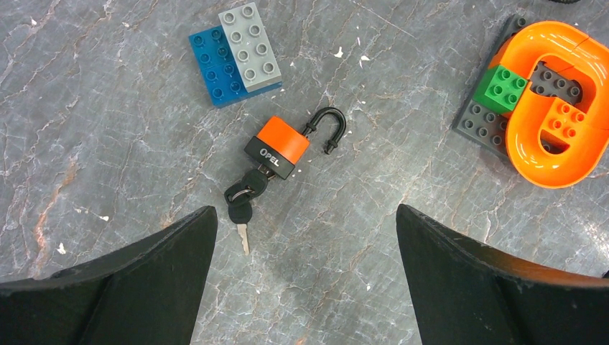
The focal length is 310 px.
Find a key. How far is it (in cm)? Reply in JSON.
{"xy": [240, 212], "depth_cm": 28.6}
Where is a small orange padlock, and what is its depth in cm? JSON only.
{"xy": [278, 146], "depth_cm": 27.2}
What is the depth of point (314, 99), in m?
0.295
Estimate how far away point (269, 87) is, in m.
0.279
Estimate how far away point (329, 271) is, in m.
0.299
